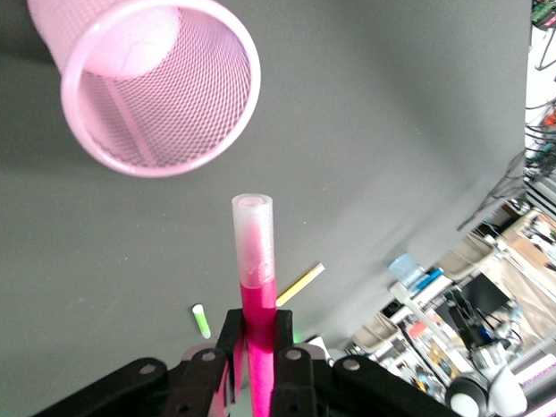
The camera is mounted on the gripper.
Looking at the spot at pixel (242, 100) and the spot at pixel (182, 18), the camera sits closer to the spot at pixel (242, 100).
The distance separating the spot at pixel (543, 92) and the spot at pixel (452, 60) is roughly 482 mm.
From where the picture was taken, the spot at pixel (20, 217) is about 268 mm away.
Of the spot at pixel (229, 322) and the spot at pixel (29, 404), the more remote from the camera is the spot at pixel (29, 404).
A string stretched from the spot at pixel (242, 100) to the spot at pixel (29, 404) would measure 541 mm.
